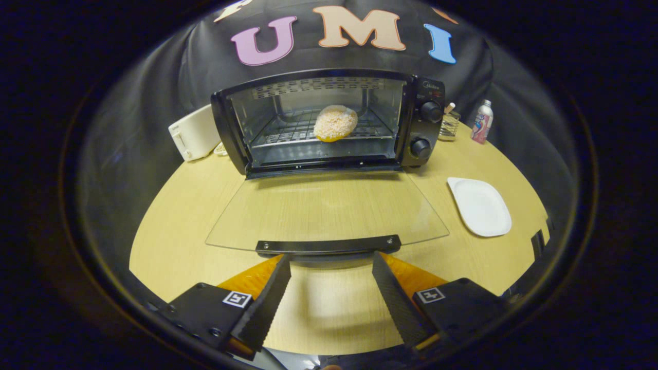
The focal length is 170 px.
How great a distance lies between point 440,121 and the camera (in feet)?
0.66

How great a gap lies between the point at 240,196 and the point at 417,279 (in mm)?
295

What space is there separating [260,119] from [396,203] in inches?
11.57

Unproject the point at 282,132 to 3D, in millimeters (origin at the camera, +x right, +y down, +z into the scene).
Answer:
(-103, -138, 315)

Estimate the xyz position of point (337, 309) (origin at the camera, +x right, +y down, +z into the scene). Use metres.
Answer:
(0.005, 0.145, 0.138)

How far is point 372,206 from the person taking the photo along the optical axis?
9.56 inches

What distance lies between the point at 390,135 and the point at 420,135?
0.05 metres

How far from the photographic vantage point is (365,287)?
0.16 metres

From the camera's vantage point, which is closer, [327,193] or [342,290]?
[342,290]

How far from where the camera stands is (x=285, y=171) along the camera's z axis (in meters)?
0.26

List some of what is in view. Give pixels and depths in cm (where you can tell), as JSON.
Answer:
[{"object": "wire rack", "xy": [288, 134]}, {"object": "toaster oven", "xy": [329, 121], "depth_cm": 21.5}, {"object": "table", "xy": [185, 205]}, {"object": "glass door", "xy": [327, 208]}, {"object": "white plate", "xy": [480, 206]}]

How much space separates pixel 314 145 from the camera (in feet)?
0.89

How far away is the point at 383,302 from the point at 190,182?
0.50m

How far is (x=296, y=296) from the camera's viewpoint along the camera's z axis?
152 mm

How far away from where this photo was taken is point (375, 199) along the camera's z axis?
0.25 m

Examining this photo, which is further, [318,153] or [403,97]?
[318,153]

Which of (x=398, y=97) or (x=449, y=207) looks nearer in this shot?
(x=398, y=97)

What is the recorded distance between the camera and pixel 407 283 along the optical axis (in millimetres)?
84
